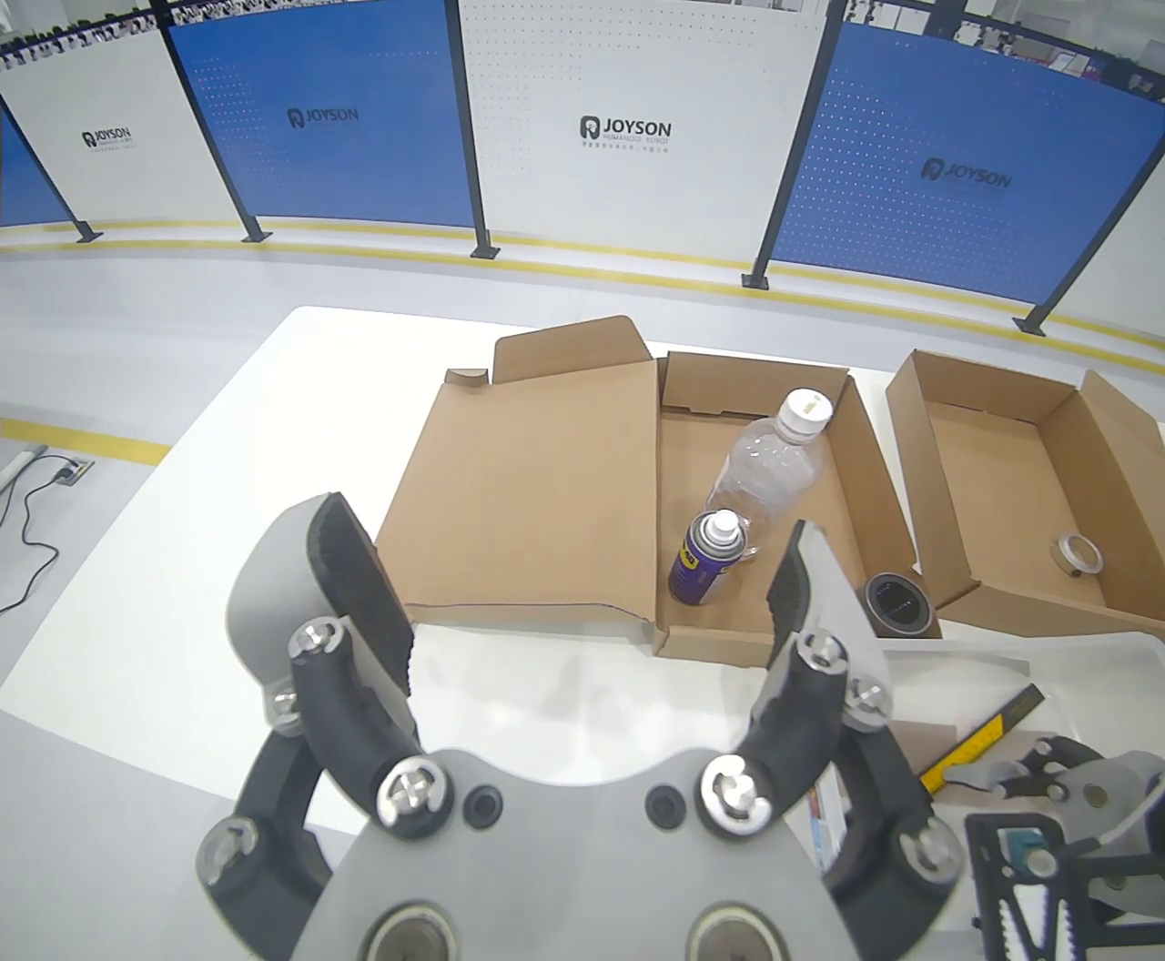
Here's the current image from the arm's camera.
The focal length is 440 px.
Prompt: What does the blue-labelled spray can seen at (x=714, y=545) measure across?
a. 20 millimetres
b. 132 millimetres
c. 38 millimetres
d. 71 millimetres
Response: c. 38 millimetres

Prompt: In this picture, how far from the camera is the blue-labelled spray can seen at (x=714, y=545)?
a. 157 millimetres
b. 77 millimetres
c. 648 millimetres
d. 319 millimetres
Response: d. 319 millimetres

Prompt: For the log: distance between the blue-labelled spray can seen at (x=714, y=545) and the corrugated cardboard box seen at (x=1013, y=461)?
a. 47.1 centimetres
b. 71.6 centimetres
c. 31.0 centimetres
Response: a. 47.1 centimetres

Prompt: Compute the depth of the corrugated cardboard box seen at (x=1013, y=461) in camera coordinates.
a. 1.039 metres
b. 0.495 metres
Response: b. 0.495 metres

